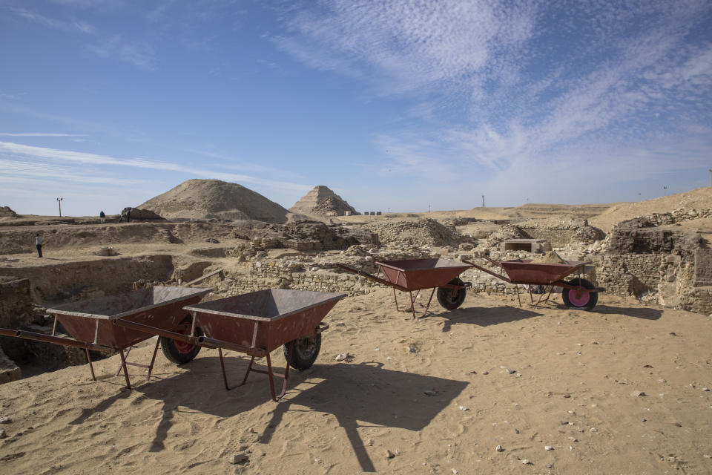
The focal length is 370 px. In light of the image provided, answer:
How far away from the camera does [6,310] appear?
7008 mm

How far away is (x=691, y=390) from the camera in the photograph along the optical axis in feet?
11.6

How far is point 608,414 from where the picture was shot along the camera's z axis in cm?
312

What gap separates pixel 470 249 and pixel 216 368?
1500 cm

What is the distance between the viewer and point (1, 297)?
273 inches

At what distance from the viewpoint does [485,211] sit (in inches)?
2292

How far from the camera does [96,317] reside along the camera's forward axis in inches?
139

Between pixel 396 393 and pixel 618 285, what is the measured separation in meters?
7.99

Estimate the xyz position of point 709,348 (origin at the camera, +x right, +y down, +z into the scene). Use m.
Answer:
(4.34, 1.36, 4.61)

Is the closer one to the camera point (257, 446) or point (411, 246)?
point (257, 446)

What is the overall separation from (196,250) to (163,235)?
16.4 ft

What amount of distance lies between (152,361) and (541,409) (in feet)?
12.8

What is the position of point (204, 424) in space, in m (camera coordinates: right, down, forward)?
(-1.31, 1.61, 3.23)

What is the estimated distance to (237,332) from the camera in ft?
11.4

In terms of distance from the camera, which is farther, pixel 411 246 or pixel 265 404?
pixel 411 246

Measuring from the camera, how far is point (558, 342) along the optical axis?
4918 mm

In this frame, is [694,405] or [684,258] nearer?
[694,405]

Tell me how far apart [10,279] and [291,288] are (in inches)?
220

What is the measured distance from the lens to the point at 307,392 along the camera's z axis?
3.73 metres

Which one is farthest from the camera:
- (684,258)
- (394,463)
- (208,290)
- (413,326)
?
(684,258)

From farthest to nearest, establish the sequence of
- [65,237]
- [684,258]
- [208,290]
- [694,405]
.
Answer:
1. [65,237]
2. [684,258]
3. [208,290]
4. [694,405]

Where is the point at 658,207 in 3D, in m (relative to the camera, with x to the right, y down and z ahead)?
(18.25, -1.81, 22.58)

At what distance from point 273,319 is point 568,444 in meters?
2.45
